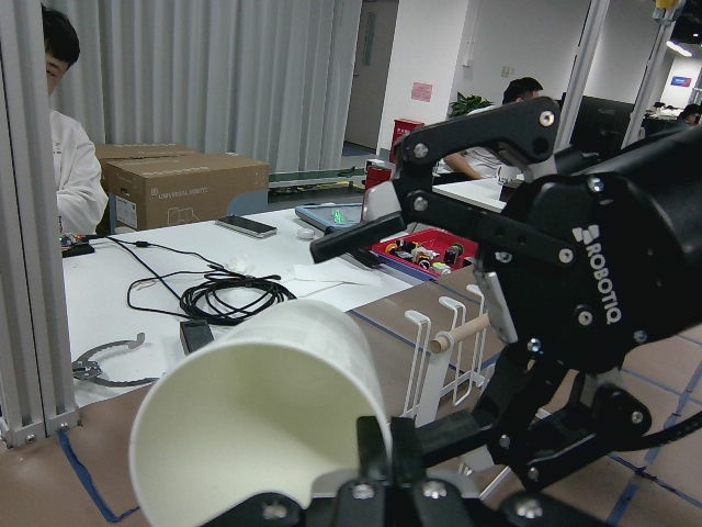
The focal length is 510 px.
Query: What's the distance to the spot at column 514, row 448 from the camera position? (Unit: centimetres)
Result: 20.3 cm
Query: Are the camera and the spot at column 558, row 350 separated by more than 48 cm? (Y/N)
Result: N
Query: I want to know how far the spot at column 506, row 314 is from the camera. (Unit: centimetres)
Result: 19.5 cm
